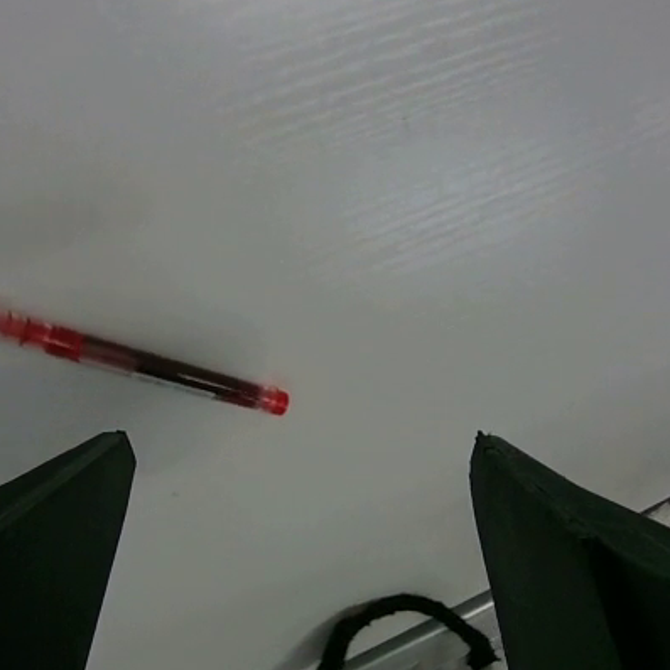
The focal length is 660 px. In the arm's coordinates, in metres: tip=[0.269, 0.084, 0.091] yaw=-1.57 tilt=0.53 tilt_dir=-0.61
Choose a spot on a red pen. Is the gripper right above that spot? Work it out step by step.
Red pen: pixel (117, 358)
Where the gripper would land: (223, 318)
Gap right in the picture ≈ -0.036 m
Gap up in the picture ≈ -0.008 m
Picture right, in the arm's axes = (cos(yaw), sin(yaw)) = (cos(-1.57), sin(-1.57)) = (0.001, -1.000)
Picture up, in the arm's axes = (-sin(yaw), cos(yaw)) = (1.000, 0.001)
Move = gap right × picture right + gap up × picture up = -0.036 × (0.001, -1.000) + (-0.008) × (1.000, 0.001) = (-0.008, 0.036) m
Target = tip + move = (0.269, 0.084) + (-0.008, 0.036) = (0.261, 0.120) m
Distance to move = √((-0.008)² + 0.036²) = 0.037 m
Lined up (within 0.02 m)? 0.037 ≥ 0.02, so no
